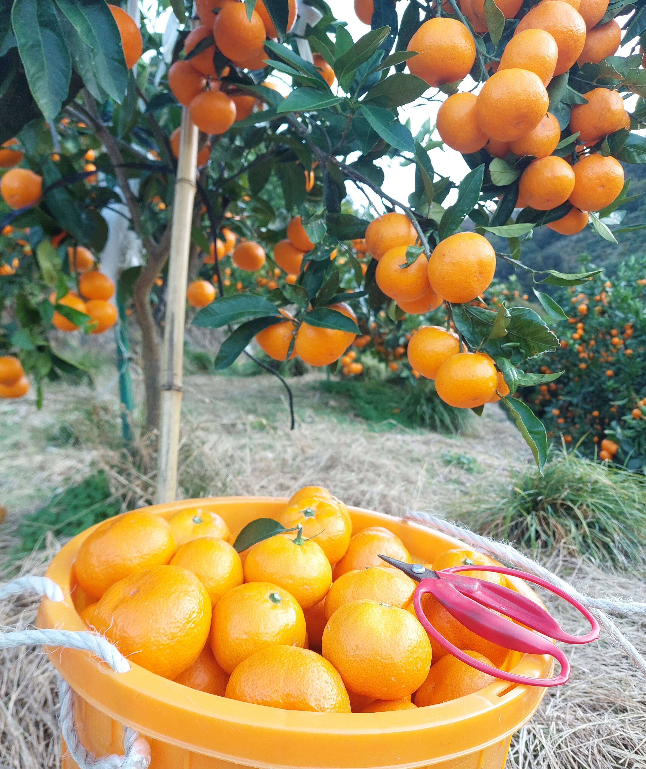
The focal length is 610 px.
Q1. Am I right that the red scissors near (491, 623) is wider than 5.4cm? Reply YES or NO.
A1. YES.

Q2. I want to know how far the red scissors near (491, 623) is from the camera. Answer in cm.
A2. 46.8

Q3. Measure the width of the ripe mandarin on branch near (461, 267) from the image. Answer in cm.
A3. 5.9

